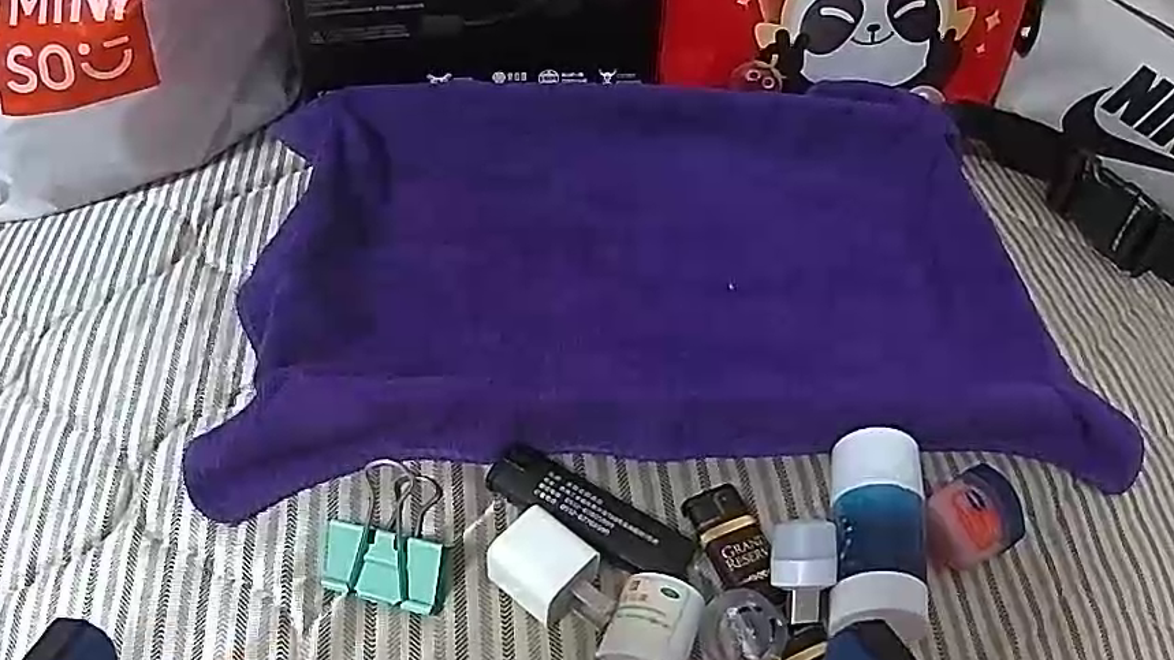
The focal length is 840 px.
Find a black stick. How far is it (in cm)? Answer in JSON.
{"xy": [591, 511], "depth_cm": 29.5}
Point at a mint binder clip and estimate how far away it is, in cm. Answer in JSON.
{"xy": [381, 560], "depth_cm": 28.5}
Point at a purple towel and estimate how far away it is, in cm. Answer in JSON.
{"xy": [652, 272], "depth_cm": 37.9}
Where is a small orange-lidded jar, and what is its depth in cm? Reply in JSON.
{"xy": [971, 524], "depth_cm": 27.3}
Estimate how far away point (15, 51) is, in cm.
34.1
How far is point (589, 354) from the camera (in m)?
0.349
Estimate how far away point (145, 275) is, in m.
0.403
